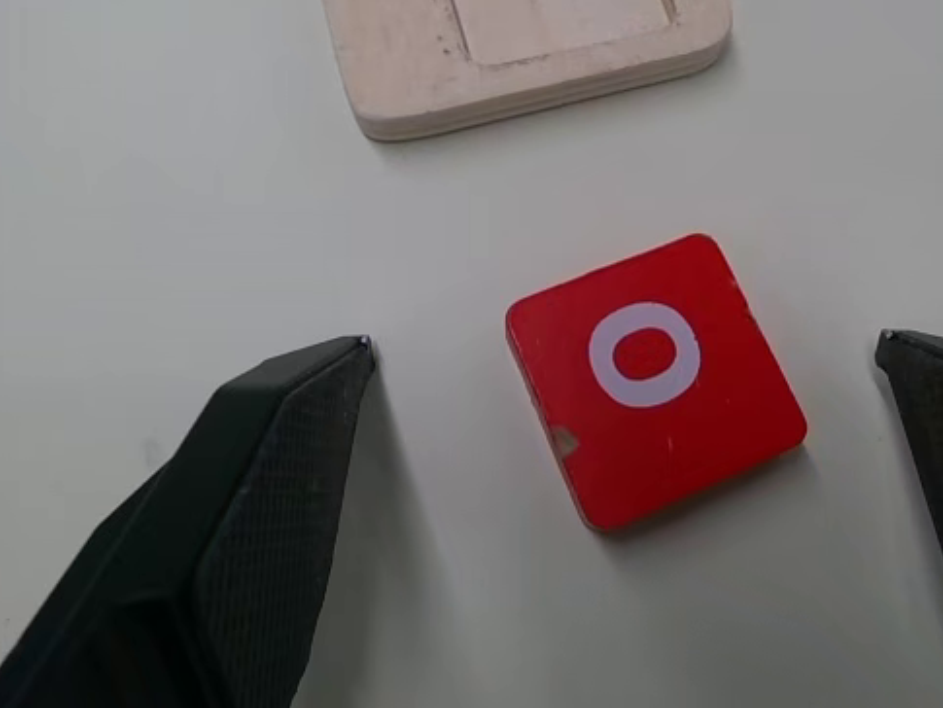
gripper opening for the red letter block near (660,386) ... 2.9 cm
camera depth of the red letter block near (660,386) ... 9.3 cm
